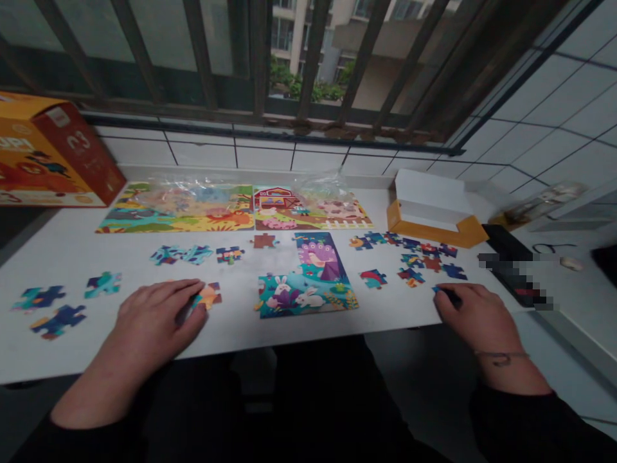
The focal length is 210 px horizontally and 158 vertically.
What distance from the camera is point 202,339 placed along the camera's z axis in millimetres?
288

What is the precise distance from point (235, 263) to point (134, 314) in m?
0.17

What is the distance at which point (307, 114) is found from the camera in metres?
0.49

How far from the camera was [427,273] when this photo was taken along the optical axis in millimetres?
463

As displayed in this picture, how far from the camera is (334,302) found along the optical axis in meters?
0.37

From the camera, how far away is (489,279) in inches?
18.88

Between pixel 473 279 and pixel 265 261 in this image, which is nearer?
pixel 265 261

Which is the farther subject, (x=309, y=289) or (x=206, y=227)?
(x=206, y=227)

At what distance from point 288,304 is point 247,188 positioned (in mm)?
427

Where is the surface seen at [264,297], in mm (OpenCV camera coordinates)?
(-77, 153, 354)

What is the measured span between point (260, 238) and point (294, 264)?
4.38 inches

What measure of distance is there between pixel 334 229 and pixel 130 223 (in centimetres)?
45.0

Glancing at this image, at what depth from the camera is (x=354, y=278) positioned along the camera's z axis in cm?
41.7

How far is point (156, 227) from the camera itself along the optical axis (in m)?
0.42

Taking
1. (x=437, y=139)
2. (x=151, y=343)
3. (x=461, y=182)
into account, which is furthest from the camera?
(x=461, y=182)

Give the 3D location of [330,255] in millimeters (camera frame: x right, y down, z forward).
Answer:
(48, 70, 450)

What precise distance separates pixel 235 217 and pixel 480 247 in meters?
0.64

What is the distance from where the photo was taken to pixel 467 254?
1.745 ft

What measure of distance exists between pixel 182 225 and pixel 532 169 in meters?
1.01

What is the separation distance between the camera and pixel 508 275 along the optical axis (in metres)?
0.49

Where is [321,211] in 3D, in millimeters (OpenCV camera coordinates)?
(34, -70, 557)

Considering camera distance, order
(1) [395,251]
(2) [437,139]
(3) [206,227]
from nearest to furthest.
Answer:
(3) [206,227], (1) [395,251], (2) [437,139]

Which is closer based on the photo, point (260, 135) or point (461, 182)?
point (260, 135)
